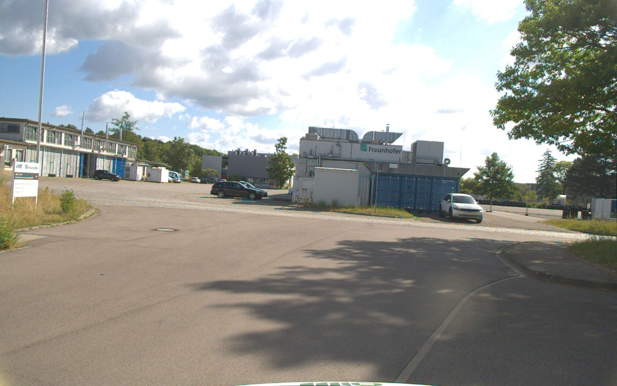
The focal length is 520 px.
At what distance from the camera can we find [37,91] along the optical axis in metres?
18.7

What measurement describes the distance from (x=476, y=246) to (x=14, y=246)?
1139 cm

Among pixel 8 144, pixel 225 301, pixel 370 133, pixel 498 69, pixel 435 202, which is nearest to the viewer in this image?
pixel 225 301

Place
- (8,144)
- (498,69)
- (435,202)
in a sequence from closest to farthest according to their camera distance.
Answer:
(498,69) < (435,202) < (8,144)

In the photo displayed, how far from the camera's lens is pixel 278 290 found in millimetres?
7203

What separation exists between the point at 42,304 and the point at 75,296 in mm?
499

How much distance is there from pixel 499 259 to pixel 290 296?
22.0ft

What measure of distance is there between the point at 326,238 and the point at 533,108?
907 centimetres

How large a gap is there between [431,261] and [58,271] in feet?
23.1

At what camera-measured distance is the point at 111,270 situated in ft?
25.8

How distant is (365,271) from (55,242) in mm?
6122

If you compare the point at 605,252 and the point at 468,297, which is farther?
the point at 605,252

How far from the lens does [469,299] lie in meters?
7.55

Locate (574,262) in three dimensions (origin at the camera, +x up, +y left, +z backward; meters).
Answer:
(-1.47, -5.51, -10.96)

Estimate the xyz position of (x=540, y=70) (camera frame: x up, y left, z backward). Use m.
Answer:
(4.06, -8.12, -18.58)

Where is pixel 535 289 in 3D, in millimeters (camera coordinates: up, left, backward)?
(-1565, -3668, -8564)

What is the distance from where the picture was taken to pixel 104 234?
39.3 feet

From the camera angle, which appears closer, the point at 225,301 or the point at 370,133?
the point at 225,301

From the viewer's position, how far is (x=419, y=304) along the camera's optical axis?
701 cm

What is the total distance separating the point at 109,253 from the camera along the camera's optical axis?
9.30 meters

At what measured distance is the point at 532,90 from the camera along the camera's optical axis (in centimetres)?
1913

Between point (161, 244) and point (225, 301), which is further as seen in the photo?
point (161, 244)

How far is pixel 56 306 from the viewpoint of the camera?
5.72 meters
